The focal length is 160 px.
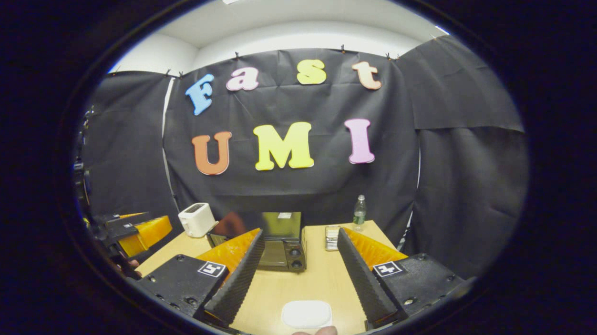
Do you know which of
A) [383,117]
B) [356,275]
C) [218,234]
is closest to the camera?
[356,275]

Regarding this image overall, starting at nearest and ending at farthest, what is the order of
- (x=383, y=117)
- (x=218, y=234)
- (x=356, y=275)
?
1. (x=356, y=275)
2. (x=218, y=234)
3. (x=383, y=117)

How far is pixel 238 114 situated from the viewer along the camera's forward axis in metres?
0.890

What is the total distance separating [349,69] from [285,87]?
1.650ft

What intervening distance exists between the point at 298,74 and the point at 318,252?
1186 millimetres

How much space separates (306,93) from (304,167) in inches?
21.11

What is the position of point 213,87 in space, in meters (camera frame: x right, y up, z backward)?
(-0.613, 0.666, -0.822)

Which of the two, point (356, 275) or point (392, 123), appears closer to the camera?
point (356, 275)

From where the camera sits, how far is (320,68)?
85.1 centimetres

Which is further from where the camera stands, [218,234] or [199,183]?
[199,183]

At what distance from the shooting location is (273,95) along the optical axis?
2.886ft

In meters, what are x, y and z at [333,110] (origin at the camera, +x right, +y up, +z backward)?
(0.214, 0.409, -0.878)

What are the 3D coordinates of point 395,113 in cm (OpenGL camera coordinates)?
(66.1, 43.1, -83.3)

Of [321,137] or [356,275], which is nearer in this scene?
[356,275]

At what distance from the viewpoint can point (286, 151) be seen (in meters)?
0.911

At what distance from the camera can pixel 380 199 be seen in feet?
2.883

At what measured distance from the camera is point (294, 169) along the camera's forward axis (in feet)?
2.997

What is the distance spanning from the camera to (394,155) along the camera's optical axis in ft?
2.801

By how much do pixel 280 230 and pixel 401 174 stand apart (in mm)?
861

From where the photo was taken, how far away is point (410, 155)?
841 millimetres

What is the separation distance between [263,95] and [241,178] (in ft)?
2.044

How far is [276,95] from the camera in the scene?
34.66 inches

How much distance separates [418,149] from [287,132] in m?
0.924
